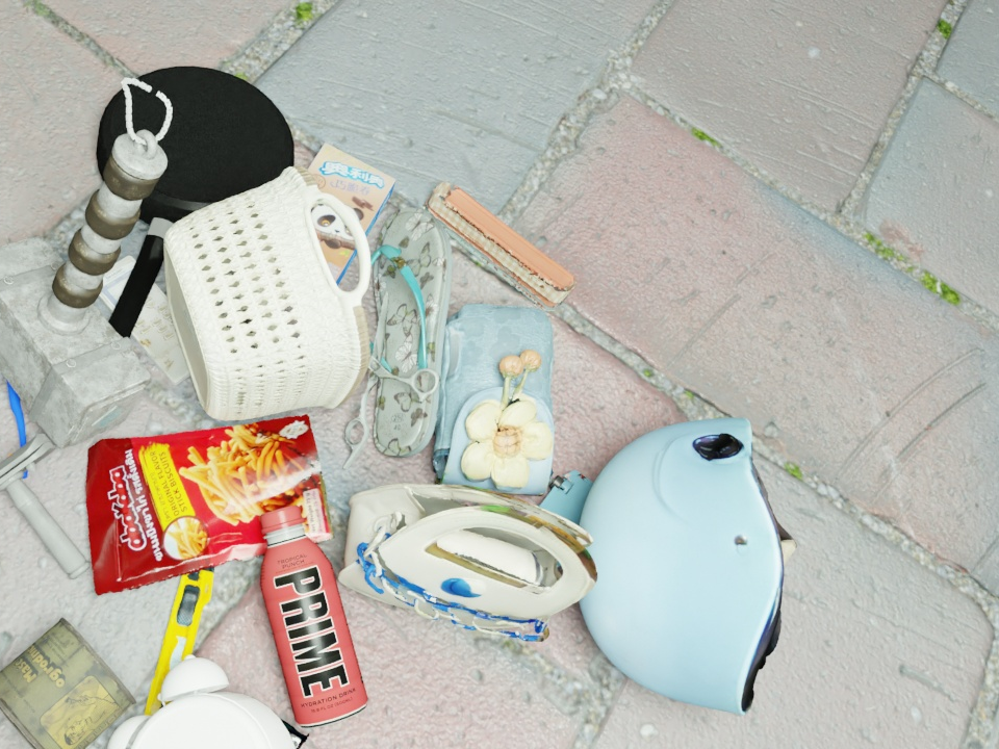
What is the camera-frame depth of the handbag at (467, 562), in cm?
78.2
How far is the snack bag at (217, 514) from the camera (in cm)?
84.7
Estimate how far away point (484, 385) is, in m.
0.844
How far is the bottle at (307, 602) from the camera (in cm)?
79.7
